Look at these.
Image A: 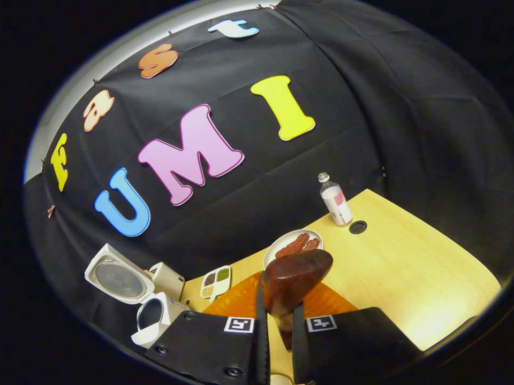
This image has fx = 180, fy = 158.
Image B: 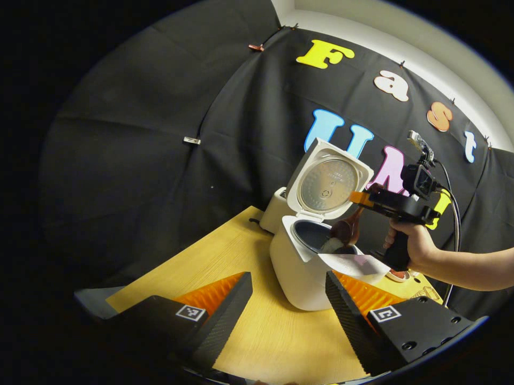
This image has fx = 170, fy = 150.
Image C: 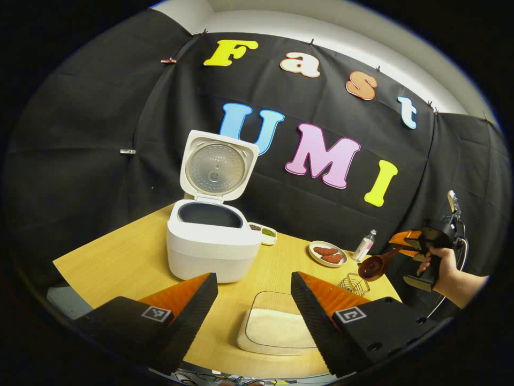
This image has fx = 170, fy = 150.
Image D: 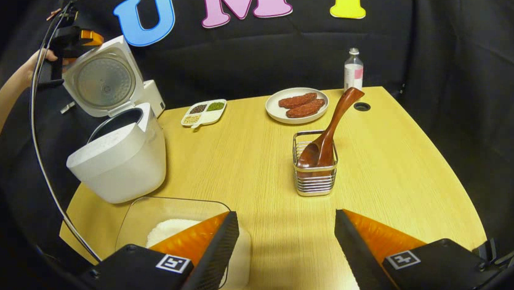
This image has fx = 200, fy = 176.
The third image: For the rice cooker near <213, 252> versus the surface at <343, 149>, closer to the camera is the rice cooker near <213, 252>.
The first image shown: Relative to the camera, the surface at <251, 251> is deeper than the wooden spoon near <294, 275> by 0.692 metres.
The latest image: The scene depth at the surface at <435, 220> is 0.237 metres.
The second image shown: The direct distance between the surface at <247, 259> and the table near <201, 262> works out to 0.139 metres.
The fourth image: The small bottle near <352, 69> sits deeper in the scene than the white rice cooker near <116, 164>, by 0.197 metres.
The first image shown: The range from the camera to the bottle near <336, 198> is 0.446 metres.
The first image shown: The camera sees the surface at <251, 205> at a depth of 0.698 metres.
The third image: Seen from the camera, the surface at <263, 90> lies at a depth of 0.763 metres.
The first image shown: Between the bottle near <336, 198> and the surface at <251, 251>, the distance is 0.500 metres.
